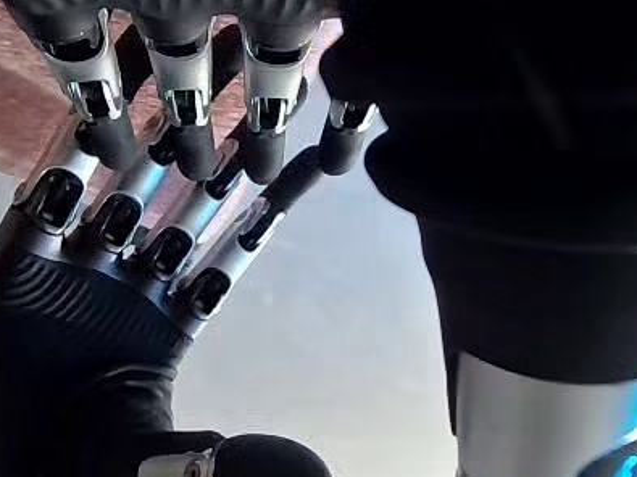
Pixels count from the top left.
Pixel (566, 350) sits 7.2 cm from the camera.
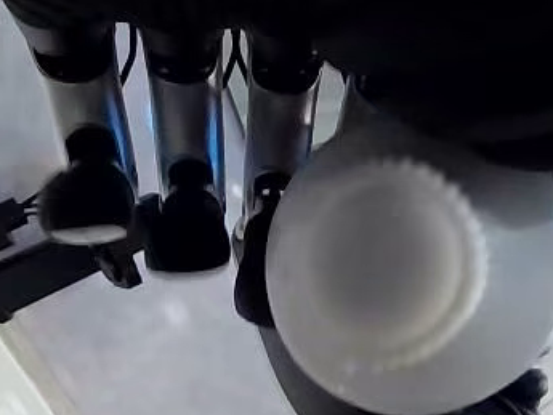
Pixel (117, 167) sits 12.3 cm from the camera.
